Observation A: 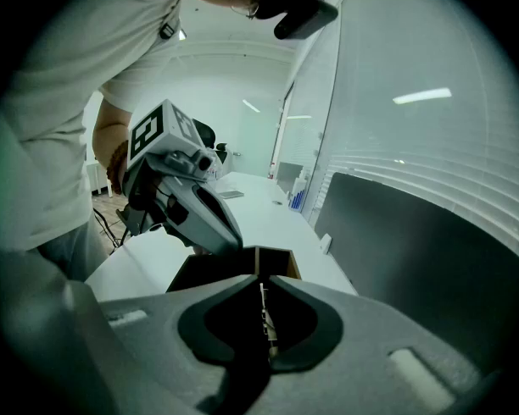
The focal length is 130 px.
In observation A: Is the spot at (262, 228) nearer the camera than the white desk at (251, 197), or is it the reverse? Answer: the spot at (262, 228)
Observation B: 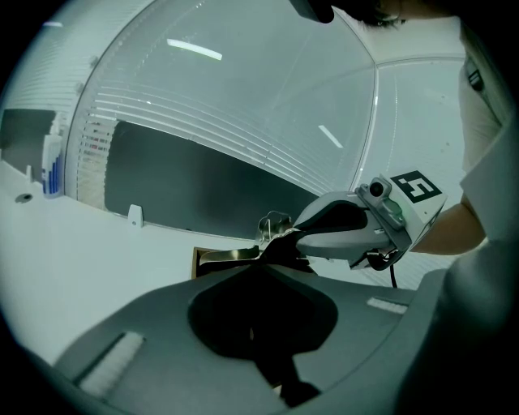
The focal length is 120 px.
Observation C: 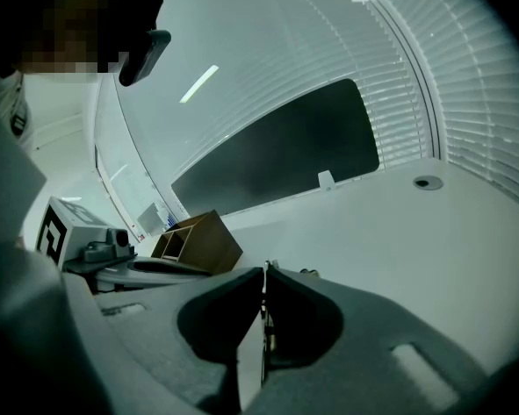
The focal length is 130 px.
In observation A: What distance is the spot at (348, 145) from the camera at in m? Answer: 0.363 metres
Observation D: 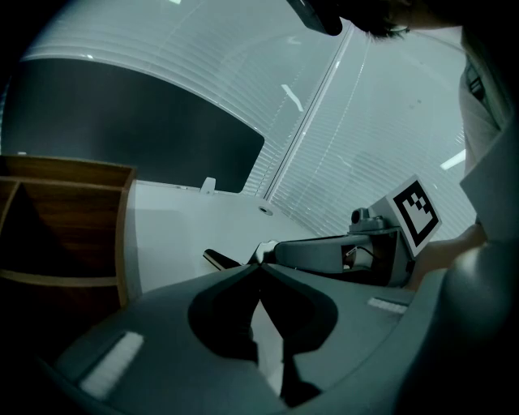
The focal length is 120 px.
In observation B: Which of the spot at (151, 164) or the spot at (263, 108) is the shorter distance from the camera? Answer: the spot at (151, 164)
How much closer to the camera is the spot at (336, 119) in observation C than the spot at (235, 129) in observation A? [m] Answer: 1.607 metres
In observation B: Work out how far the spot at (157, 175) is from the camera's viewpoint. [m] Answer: 0.266 metres
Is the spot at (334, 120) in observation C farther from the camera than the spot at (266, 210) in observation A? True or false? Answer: false
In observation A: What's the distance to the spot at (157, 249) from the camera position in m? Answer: 0.297 metres
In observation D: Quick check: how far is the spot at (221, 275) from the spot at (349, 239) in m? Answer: 0.109 metres
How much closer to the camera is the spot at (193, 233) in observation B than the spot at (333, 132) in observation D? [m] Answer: 0.123 metres
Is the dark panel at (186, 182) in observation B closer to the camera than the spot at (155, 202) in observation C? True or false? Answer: true
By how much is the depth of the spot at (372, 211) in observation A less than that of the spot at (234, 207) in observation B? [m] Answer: 0.146 metres
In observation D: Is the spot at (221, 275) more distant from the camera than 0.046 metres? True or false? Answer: true
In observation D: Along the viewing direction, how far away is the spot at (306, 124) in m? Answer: 0.550 metres
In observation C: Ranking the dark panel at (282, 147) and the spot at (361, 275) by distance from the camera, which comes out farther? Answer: the dark panel at (282, 147)
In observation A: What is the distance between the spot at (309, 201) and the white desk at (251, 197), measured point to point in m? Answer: 0.364 metres
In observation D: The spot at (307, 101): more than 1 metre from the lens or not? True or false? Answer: false
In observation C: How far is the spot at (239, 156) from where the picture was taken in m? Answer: 0.404 metres
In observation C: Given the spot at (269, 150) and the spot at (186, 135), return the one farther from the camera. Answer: the spot at (186, 135)
